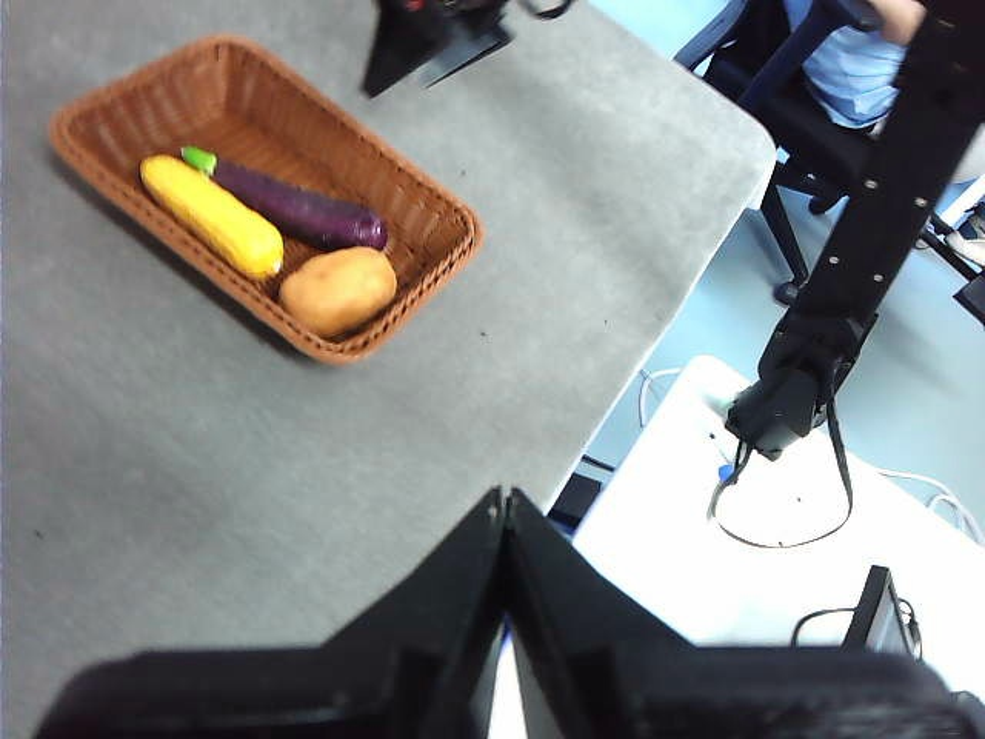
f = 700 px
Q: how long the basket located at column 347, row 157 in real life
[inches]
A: 11.2 inches
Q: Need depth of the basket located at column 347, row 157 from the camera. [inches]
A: 23.8 inches
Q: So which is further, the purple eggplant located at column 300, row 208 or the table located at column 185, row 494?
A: the purple eggplant
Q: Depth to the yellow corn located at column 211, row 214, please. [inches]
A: 21.0 inches
